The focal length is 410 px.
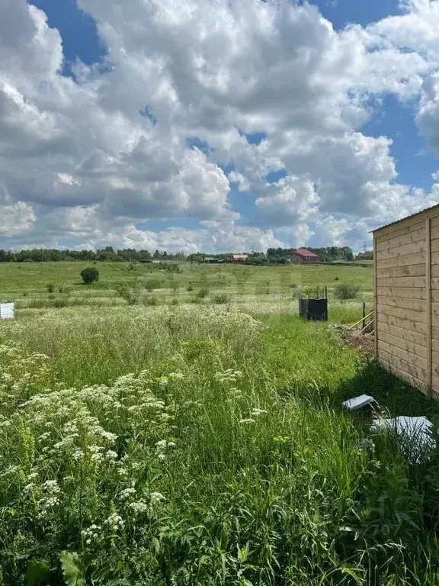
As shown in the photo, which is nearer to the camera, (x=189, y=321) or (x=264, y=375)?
(x=264, y=375)

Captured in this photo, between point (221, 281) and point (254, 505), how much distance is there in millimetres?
27687

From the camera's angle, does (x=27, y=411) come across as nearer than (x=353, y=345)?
Yes

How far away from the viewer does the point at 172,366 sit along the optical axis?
5668mm

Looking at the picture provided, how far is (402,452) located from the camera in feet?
10.1

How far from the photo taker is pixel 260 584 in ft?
6.65

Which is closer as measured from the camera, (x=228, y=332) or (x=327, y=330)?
(x=228, y=332)

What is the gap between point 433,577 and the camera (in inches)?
79.2

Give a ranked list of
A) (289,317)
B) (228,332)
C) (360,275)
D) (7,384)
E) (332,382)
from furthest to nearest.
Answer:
(360,275)
(289,317)
(228,332)
(332,382)
(7,384)

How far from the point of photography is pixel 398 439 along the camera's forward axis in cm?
324

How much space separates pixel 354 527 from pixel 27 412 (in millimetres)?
3318

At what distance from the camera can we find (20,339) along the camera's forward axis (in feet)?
29.1

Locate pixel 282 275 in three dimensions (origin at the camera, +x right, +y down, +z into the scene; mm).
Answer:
(4618, -1260, 30297)

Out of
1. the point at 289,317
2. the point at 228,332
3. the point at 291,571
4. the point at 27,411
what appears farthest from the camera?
the point at 289,317

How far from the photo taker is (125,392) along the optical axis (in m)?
4.46

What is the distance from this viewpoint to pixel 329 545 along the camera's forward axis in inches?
90.1

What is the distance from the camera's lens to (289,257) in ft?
109

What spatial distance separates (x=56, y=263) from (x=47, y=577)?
165ft

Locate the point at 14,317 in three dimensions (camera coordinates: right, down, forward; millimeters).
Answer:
(-8605, 1038, 17281)

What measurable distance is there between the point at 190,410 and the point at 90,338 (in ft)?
16.0

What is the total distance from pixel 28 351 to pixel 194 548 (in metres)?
6.66

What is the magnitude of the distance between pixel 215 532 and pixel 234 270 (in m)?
26.2

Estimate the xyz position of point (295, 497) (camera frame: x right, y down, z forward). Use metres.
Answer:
(0.46, 1.24, 2.51)
